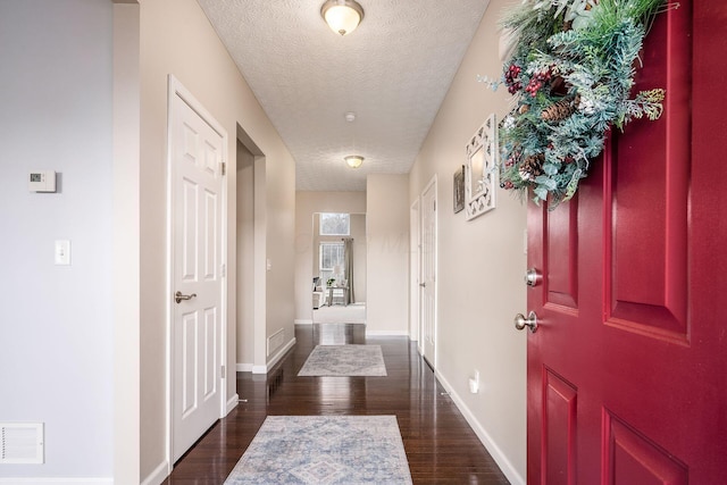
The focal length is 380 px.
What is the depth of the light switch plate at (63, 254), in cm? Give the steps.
Opposite edges: (62, 239), (62, 265)
Actual size ≈ 12.0 cm
Size in the image = 265 − 239 = 26 px
Depth = focal length × actual size / size in the image = 380 × 12.0 / 26 = 175.4 cm
